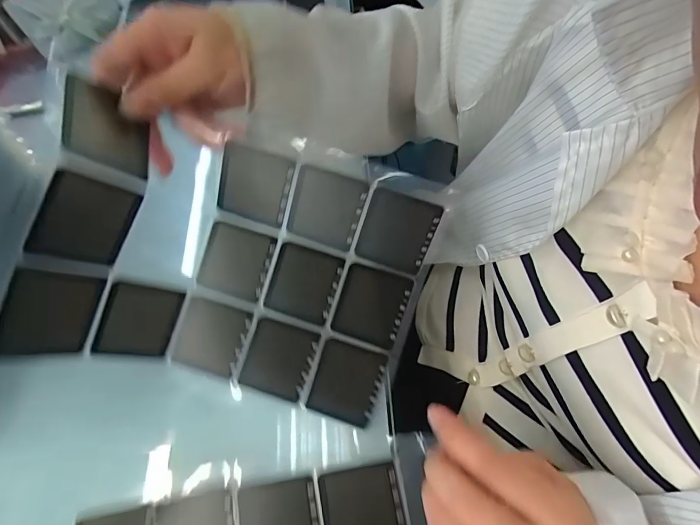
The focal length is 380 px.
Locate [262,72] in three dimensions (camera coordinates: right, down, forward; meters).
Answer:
(-0.059, -0.128, 0.255)

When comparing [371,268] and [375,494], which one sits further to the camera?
[371,268]

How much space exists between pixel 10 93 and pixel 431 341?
2.143 ft

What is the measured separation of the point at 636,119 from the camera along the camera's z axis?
0.616 feet

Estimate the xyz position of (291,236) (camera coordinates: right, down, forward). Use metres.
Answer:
(-0.043, -0.019, 0.280)

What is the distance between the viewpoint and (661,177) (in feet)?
0.642

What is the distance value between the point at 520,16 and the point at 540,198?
0.121m

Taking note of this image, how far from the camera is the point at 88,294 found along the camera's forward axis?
24.1 centimetres

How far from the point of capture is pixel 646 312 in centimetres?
21.8

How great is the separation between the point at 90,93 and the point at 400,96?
248 millimetres

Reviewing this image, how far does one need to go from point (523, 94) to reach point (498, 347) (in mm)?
213

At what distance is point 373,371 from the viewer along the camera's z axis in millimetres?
282

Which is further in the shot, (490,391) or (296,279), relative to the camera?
(490,391)

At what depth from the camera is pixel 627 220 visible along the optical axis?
215 millimetres

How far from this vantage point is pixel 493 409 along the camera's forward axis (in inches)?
13.66

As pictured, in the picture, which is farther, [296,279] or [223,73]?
[296,279]

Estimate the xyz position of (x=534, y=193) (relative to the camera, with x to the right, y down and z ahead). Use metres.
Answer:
(0.136, -0.051, 0.280)

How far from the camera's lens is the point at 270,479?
247 mm

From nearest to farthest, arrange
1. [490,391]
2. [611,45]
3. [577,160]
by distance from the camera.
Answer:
1. [611,45]
2. [577,160]
3. [490,391]

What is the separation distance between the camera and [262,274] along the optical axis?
0.933ft

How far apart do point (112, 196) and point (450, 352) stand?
312mm

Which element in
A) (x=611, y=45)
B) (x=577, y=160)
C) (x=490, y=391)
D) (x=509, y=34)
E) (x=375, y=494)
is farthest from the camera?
(x=490, y=391)

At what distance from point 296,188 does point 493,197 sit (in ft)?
0.549
